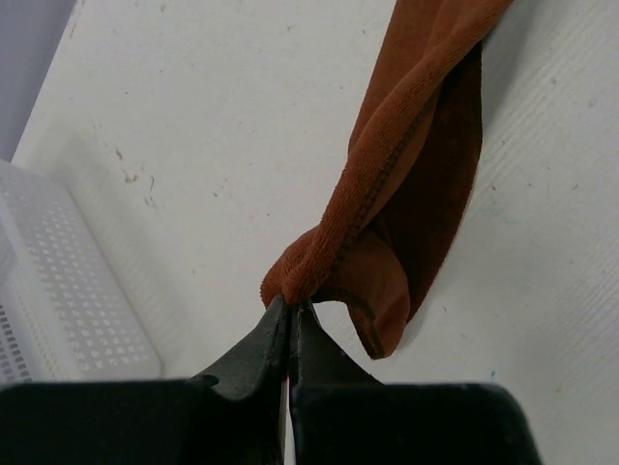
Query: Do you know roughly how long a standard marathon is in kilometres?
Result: A standard marathon is about 42.2 kilometres long.
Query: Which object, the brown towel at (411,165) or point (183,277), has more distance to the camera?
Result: point (183,277)
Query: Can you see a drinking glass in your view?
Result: No, there isn't one.
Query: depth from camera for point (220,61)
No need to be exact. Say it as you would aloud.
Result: fourteen inches
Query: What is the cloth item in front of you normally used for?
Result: It looks like a towel, which is normally used for drying or wiping things.
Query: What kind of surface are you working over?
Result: I'm working over a plain, whitish flat surface with a few small marks on it.
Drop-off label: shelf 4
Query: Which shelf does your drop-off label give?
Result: The label gives shelf 4.
